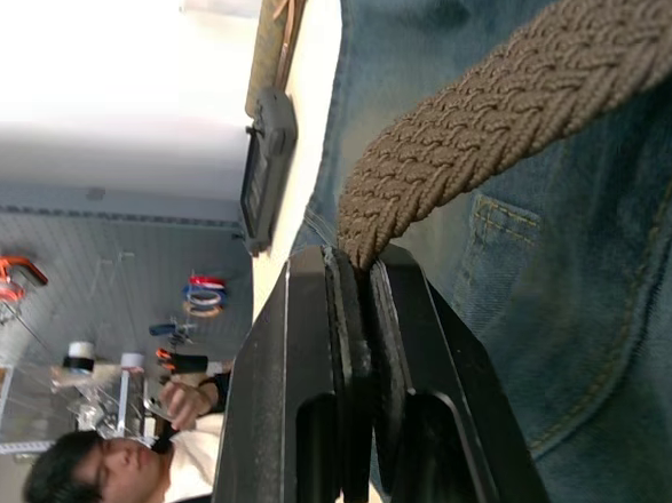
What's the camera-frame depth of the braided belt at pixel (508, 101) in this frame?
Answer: 68 millimeters
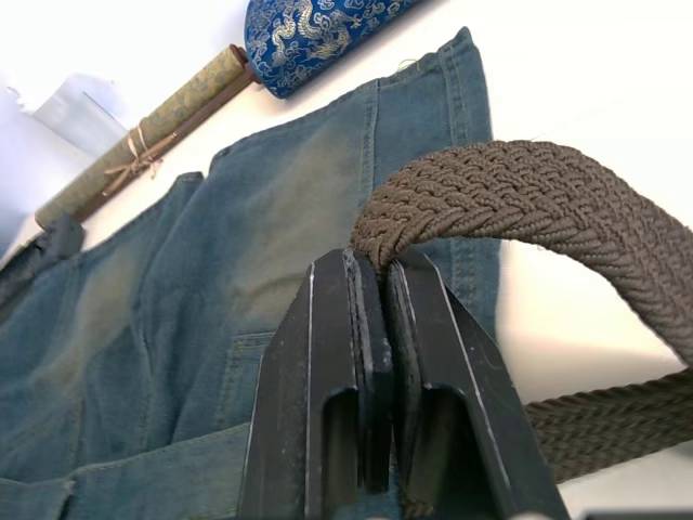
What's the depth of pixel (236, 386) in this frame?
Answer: 235 millimeters
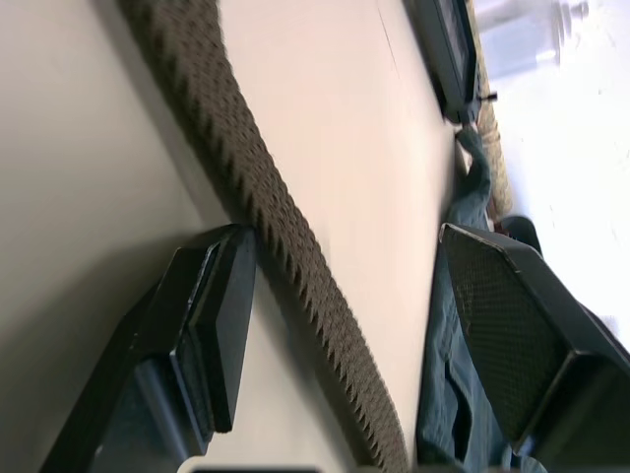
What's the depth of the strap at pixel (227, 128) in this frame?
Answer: 81 millimeters
